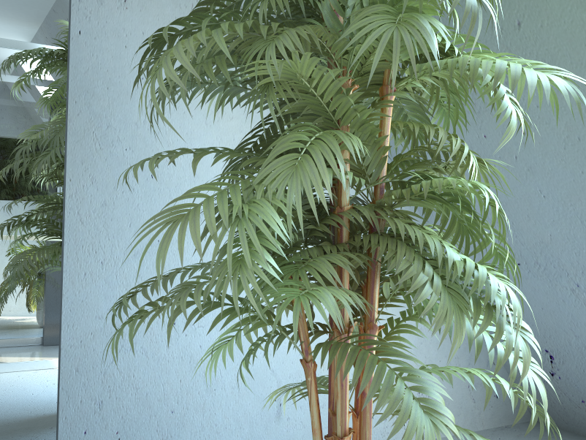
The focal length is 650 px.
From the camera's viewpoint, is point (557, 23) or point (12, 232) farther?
point (12, 232)

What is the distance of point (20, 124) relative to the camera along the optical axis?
2.04 m

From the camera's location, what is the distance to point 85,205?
2124mm

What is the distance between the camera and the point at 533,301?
8.70ft

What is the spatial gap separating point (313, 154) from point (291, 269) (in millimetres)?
236

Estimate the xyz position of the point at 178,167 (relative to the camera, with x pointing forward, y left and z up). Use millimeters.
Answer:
(2291, 406, 186)

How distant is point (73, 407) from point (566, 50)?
1.86 metres

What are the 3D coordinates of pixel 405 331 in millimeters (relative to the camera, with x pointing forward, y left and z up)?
(1400, -241, -239)

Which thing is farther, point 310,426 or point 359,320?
point 310,426

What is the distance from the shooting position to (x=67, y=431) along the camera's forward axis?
209 centimetres

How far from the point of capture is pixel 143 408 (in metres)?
2.21

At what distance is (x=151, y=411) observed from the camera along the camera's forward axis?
2228 mm

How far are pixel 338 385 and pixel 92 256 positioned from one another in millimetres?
1136

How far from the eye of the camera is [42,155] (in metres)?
2.07

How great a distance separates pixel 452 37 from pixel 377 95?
29cm

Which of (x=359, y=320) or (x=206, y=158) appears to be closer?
(x=359, y=320)

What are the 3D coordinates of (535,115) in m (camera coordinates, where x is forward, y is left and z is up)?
(2.08, -0.78, 0.33)

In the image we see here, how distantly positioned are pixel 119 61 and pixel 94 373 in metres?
1.05

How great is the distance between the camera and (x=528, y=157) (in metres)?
2.20

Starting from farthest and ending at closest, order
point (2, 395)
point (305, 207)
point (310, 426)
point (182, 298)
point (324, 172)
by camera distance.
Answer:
1. point (310, 426)
2. point (2, 395)
3. point (305, 207)
4. point (182, 298)
5. point (324, 172)

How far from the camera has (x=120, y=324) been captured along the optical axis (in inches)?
85.7

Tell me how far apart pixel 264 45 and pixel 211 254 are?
4.40ft

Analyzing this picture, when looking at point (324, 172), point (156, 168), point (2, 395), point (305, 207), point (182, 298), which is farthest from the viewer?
point (156, 168)
